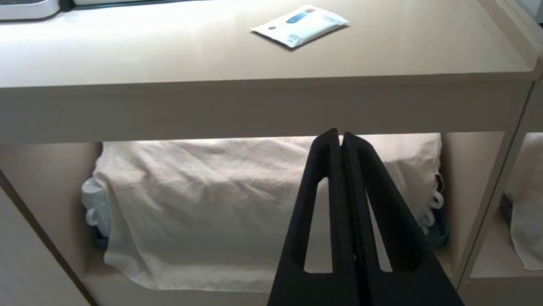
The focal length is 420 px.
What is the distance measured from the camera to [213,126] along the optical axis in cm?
61.1

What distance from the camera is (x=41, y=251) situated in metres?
0.840

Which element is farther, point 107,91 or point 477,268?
point 477,268

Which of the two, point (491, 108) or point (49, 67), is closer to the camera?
point (491, 108)

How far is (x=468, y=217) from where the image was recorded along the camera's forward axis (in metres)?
0.753

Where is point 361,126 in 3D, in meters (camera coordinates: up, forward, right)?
(0.037, 0.593, 0.129)

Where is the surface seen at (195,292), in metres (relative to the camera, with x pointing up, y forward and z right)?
(-0.301, 0.918, -0.163)

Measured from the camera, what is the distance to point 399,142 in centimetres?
84.2

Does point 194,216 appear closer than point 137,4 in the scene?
No

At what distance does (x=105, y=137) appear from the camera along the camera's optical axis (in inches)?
25.35

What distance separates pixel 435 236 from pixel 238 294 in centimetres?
44.1

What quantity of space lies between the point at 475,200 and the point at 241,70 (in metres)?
0.470

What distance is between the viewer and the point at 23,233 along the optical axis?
80.5 cm

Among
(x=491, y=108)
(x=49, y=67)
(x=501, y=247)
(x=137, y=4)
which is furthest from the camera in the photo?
(x=501, y=247)

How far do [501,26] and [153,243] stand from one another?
78.6cm

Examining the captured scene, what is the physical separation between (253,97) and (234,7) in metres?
0.257

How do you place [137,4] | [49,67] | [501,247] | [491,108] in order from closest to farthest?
1. [491,108]
2. [49,67]
3. [137,4]
4. [501,247]

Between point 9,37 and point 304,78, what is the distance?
0.515m

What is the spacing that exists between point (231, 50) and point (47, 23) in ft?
1.190

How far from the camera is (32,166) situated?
2.600 ft

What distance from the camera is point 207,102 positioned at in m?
0.585

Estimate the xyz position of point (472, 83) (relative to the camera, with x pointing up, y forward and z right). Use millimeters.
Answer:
(91, 538, 264)

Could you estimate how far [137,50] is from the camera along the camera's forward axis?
2.148ft
